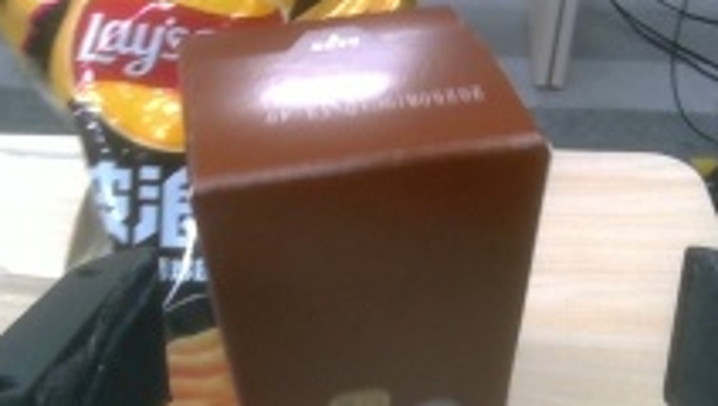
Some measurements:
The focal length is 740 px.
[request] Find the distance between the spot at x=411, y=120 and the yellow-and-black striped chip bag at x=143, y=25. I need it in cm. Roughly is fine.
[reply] 12 cm
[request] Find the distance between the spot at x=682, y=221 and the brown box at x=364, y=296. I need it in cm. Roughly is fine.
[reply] 31 cm
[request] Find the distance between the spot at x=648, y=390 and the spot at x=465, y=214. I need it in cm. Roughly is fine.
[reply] 23 cm
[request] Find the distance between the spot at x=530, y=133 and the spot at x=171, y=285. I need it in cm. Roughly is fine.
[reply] 13 cm
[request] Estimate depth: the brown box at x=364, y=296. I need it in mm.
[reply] 120 mm
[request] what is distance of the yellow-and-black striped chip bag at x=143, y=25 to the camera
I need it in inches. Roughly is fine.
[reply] 8 in
